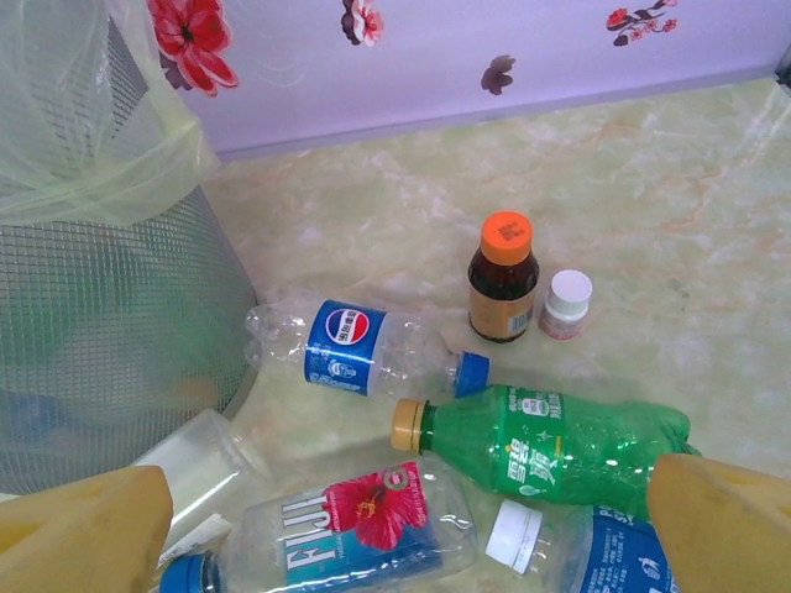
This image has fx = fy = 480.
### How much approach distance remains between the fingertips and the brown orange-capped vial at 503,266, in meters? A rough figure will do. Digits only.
0.19

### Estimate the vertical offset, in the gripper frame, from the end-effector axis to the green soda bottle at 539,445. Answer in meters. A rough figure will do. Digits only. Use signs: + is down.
0.10

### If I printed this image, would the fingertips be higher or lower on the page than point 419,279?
Lower.

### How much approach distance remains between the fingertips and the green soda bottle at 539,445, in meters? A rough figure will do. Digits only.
0.12

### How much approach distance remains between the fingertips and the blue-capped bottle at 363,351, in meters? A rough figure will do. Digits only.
0.18

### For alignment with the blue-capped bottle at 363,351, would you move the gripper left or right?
left

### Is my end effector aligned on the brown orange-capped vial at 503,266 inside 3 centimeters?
No.

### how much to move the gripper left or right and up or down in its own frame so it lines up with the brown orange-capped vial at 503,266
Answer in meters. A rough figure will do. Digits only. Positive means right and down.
(0.06, 0.03)

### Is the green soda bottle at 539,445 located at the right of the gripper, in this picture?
Yes.

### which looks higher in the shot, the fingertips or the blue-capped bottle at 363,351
The blue-capped bottle at 363,351.

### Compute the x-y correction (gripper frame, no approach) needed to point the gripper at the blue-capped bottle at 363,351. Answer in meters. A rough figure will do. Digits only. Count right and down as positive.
(-0.02, 0.08)

